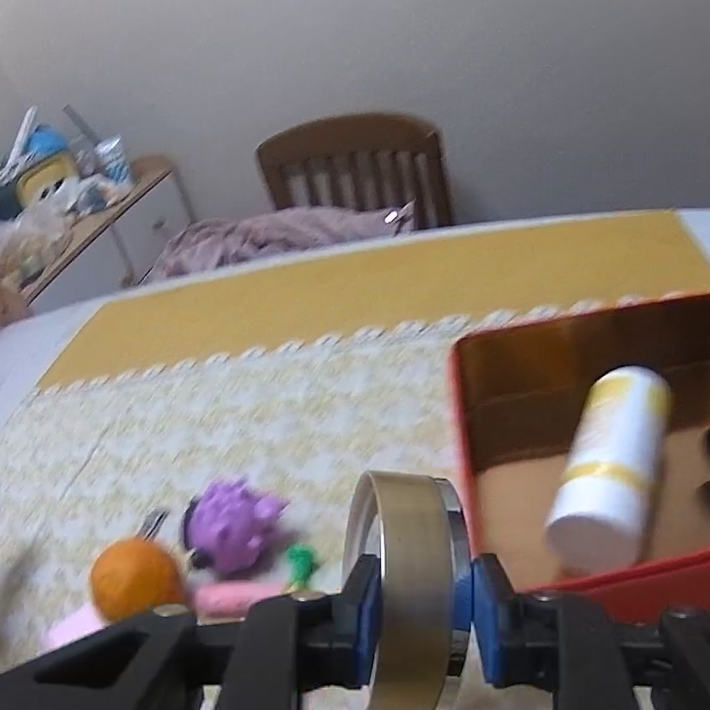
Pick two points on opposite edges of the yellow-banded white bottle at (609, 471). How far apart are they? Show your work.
Real size ≈ 4.6 cm
Opposite edges: (566, 458), (658, 486)
Size in pixels = √((658 − 566)² + (486 − 458)²) = 96 px
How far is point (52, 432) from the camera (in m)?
0.51
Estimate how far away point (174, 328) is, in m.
0.60
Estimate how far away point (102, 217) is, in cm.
100.7
